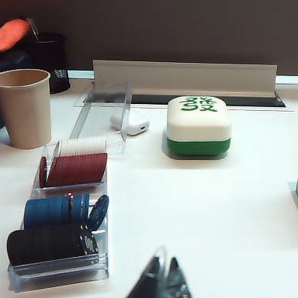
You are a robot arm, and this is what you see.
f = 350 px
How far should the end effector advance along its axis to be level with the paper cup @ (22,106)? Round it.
13 inches
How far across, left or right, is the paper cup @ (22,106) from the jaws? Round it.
8 inches left
